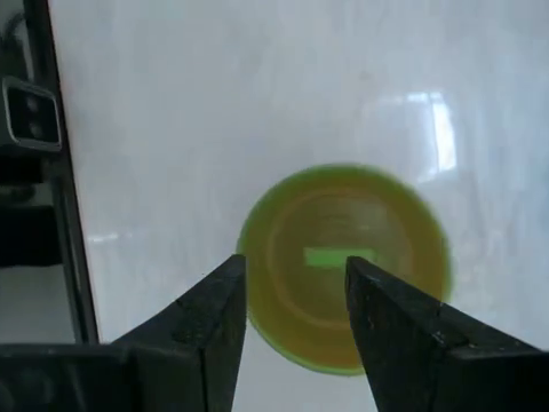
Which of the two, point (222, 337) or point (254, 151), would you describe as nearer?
point (222, 337)

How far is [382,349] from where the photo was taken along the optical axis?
0.260 ft

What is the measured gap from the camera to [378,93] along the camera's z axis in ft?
0.842

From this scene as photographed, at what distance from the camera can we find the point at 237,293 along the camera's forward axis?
0.277 ft

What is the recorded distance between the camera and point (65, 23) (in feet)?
0.985

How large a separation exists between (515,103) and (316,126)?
12.8 cm

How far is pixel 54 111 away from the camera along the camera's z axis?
0.281 metres

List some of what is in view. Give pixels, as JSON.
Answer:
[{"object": "olive-green bowl", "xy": [344, 269]}]

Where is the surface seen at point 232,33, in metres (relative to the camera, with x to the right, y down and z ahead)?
(-0.032, -0.129, 0.275)

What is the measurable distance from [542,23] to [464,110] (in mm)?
70

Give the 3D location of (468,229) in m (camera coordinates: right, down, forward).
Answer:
(0.128, 0.015, 0.246)

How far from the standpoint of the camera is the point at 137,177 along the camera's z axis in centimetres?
28.9

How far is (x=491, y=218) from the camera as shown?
0.244m

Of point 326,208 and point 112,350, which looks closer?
point 112,350

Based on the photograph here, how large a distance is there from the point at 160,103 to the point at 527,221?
27.1 centimetres

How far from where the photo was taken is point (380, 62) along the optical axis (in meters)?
0.257

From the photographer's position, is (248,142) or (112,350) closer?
(112,350)

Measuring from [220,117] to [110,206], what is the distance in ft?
0.377
